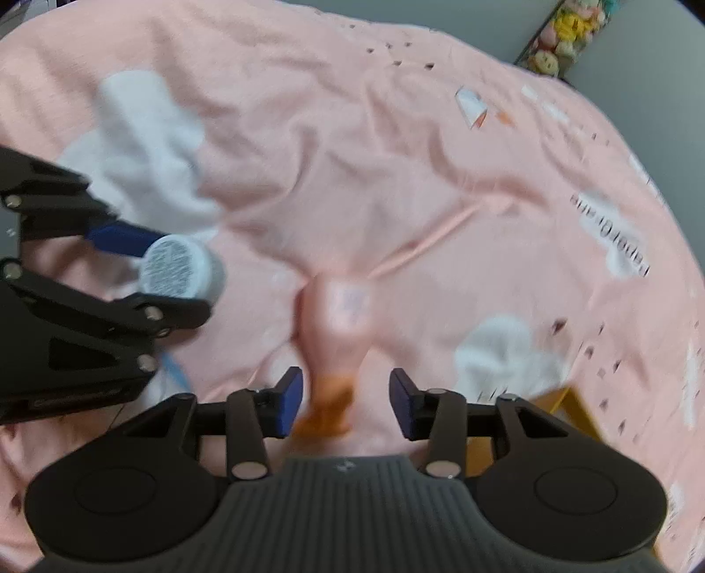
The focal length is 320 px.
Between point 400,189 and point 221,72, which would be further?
point 400,189

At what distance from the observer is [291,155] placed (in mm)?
203

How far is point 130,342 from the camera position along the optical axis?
0.102m

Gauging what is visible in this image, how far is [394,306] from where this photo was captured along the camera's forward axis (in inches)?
9.01

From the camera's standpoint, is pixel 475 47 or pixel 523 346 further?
pixel 475 47

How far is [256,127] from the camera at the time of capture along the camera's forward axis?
18.8cm

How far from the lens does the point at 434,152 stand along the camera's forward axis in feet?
0.885

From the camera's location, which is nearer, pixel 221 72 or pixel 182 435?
pixel 182 435

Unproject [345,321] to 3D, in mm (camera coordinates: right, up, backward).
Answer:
(-1, -14, -194)

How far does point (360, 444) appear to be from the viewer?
0.658ft

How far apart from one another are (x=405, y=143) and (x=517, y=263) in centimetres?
13.9

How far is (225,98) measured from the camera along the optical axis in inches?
6.82

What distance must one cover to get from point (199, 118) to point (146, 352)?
0.149 metres

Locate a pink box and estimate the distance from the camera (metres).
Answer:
(341,315), 0.194 metres

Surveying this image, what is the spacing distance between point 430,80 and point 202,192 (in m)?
0.284

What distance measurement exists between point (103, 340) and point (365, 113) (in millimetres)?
241

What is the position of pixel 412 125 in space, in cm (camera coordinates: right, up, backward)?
(5.7, 15.2, -26.0)

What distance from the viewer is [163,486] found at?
4.5 centimetres
